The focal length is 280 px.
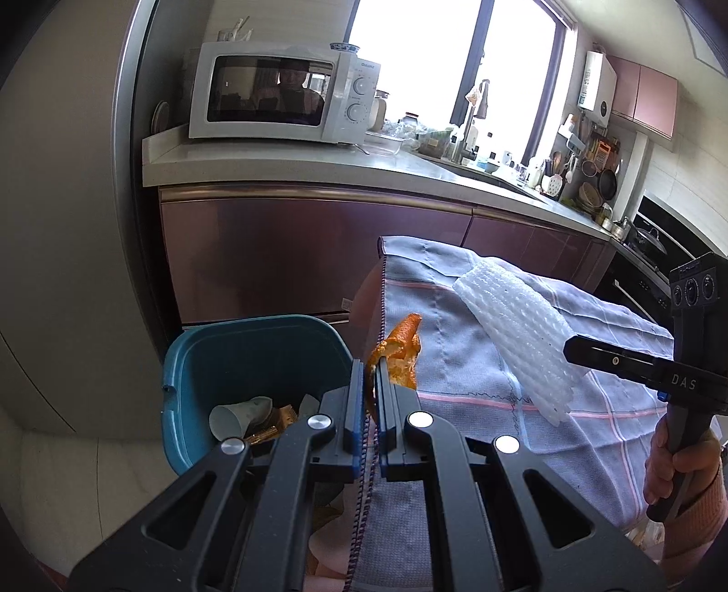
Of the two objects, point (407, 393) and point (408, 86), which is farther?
point (408, 86)

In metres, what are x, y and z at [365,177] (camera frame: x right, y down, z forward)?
(-0.003, -0.225, 0.507)

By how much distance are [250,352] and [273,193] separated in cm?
29.3

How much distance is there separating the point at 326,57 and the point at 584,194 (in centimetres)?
215.6

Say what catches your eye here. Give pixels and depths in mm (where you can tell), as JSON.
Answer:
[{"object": "foam net", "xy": [514, 337]}, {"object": "white microwave", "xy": [282, 91], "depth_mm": 494}, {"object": "blue trash bin", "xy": [255, 346], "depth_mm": 303}]

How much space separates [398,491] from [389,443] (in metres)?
0.103

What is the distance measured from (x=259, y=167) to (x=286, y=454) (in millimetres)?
467

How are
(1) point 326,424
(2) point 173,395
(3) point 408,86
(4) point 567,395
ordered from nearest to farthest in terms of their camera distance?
1. (1) point 326,424
2. (4) point 567,395
3. (2) point 173,395
4. (3) point 408,86

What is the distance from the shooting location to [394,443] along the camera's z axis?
0.241 ft

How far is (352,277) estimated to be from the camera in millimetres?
646

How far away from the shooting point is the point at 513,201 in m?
0.705

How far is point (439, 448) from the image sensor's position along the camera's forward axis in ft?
0.224

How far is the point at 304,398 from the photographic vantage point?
368 mm

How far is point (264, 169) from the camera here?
16.68 inches

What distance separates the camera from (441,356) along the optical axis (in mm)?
246

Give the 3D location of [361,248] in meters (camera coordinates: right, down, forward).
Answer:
(-0.012, -0.099, 0.606)

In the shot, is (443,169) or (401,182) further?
(443,169)

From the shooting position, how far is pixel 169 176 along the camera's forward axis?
1.155 ft
